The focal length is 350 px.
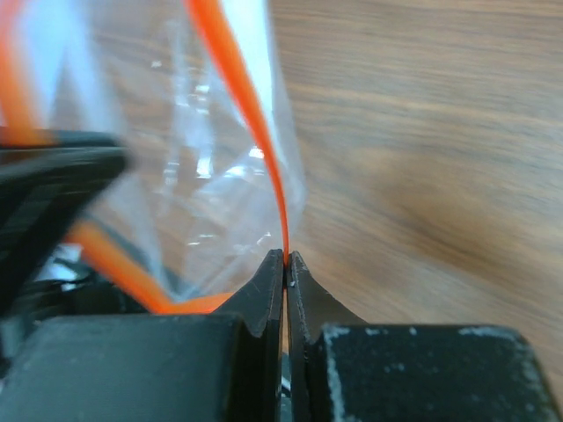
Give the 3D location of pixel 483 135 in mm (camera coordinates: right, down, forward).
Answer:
(129, -54, 227)

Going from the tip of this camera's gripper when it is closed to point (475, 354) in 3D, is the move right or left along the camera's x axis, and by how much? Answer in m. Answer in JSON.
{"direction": "right", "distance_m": 0.018}

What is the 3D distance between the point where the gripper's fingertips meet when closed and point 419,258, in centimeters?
14.3

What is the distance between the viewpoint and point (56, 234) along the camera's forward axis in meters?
0.135

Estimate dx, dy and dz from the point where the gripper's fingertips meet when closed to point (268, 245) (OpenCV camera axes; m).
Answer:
(-0.017, 0.009, 0.174)

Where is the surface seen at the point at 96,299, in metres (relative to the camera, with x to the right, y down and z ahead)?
(-0.224, 0.097, 0.400)

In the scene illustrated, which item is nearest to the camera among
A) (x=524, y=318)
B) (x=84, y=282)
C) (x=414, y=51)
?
(x=524, y=318)

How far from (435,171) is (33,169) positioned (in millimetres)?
230

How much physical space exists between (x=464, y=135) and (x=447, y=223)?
61 millimetres

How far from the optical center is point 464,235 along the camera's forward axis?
0.237 meters

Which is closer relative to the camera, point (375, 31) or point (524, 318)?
point (524, 318)

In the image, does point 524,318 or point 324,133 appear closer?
point 524,318

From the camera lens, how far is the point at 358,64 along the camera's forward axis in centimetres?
27.0

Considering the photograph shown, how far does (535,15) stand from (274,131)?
20.0cm

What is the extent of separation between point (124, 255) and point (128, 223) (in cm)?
4.3

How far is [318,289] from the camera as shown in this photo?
9.9 cm

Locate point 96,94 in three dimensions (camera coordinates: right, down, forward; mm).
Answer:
(-259, -165, 462)

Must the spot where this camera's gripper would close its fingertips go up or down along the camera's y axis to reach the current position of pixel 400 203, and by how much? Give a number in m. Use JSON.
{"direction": "up", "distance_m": 0.028}

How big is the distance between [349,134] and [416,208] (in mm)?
78

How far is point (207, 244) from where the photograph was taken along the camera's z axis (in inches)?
14.39

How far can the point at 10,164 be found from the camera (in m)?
0.107

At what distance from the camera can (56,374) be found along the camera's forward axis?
0.030 m

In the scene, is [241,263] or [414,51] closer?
[414,51]

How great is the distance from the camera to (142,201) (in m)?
0.420

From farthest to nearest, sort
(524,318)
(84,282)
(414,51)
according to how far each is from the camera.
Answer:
1. (84,282)
2. (414,51)
3. (524,318)

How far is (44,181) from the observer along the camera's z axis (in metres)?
0.119

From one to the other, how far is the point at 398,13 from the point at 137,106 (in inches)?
12.25
